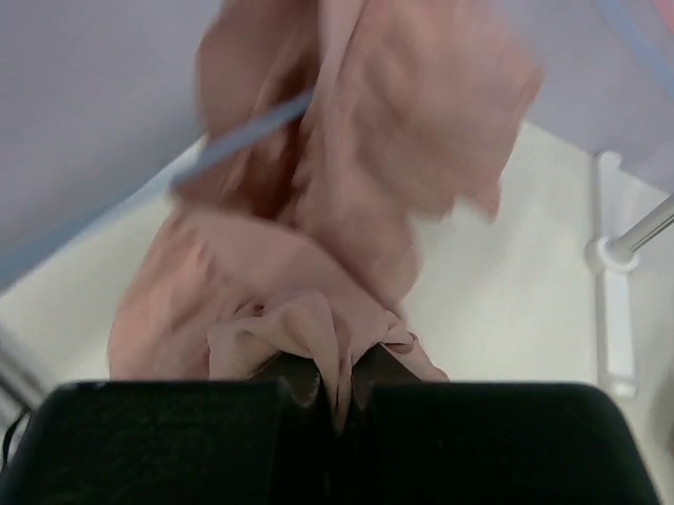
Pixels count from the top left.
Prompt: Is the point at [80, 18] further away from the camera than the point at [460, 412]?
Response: Yes.

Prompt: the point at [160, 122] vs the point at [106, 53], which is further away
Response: The point at [160, 122].

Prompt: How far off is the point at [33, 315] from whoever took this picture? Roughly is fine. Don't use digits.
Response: Forty-six centimetres.

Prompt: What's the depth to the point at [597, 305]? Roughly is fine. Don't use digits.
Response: Fifty-one centimetres.

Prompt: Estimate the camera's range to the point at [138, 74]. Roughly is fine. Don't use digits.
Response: Fifty centimetres.

